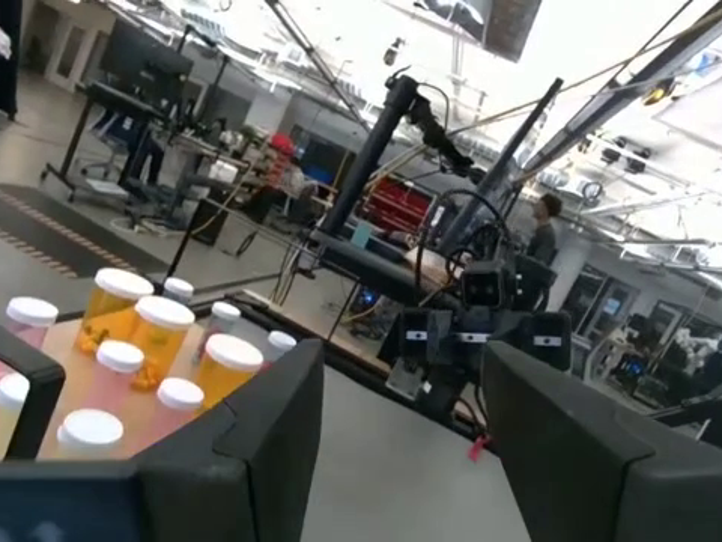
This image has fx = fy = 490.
The image puts pixel (190,276) at a depth of 300 centimeters.
The distance from the camera to pixel (626,417) is 7 centimeters.
The depth of pixel (455,419) is 62 centimeters.
